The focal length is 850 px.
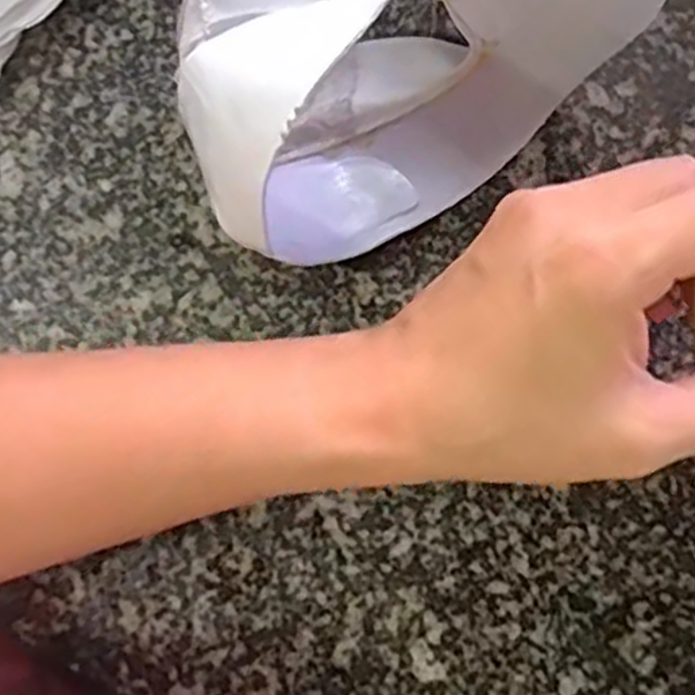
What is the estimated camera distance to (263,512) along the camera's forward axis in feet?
0.97

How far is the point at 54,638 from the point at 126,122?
175 millimetres

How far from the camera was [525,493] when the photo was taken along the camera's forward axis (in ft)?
0.94

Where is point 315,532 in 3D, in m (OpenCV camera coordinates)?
(-0.010, 0.060, 0.292)

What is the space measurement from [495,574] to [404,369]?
0.10 meters

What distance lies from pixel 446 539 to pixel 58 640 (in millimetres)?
128

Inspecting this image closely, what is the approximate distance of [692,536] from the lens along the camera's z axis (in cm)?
27.7

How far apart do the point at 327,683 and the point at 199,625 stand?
45 millimetres

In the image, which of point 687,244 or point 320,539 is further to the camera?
point 320,539

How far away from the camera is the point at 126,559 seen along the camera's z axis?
11.75 inches

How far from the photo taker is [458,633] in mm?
283

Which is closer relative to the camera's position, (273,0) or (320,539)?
(273,0)

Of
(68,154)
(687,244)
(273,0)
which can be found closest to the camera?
(687,244)

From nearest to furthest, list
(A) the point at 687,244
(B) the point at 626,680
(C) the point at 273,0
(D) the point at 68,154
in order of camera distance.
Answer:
(A) the point at 687,244 → (C) the point at 273,0 → (B) the point at 626,680 → (D) the point at 68,154

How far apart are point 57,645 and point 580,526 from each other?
0.566ft

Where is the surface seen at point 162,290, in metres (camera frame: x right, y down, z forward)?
(-0.063, -0.021, 0.305)

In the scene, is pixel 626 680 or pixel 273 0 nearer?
pixel 273 0

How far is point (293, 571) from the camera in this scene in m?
0.29

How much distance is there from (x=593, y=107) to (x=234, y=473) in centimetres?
18.1

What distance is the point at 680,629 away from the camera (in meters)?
0.28

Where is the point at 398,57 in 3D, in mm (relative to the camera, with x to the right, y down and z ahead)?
(18, -105, 298)

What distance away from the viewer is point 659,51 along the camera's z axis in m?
0.29

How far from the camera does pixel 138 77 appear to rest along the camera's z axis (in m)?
0.31
